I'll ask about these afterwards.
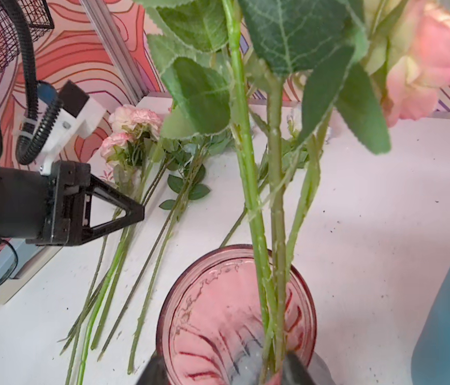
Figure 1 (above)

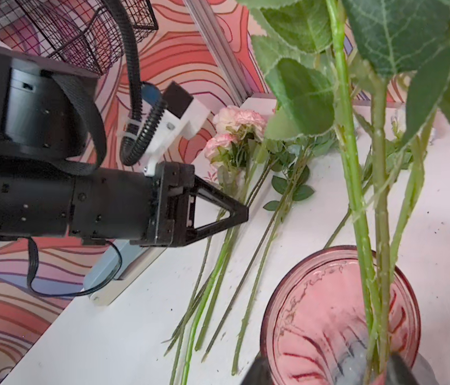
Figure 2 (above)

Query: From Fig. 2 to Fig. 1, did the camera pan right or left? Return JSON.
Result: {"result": "right"}
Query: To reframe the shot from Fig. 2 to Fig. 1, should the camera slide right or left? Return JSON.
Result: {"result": "right"}
